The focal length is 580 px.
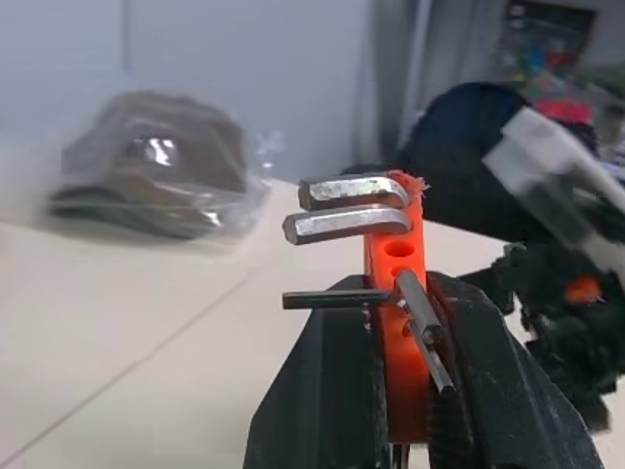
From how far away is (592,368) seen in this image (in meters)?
0.21

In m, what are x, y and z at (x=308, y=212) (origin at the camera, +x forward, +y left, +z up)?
(0.086, 0.000, 0.003)

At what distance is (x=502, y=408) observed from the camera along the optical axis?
0.207 feet

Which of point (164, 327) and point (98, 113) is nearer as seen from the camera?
point (164, 327)

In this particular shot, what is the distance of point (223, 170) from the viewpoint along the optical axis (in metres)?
0.55

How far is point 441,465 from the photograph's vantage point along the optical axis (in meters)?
0.07

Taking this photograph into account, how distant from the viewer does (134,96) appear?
57.8 centimetres

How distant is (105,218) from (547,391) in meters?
0.48

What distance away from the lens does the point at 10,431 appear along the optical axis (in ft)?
0.94

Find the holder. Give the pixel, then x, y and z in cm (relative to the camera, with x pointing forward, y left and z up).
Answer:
(397, 276), at (8.4, -1.3, -0.6)

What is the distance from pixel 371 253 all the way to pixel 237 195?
437 mm

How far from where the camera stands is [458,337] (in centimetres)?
7.2

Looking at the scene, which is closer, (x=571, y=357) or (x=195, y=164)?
(x=571, y=357)

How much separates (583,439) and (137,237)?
18.28 inches

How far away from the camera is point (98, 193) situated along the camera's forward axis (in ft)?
1.57

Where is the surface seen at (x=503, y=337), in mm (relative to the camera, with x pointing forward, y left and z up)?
(73, -25, -13)

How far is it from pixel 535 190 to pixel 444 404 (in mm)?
160

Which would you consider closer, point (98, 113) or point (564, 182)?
point (564, 182)
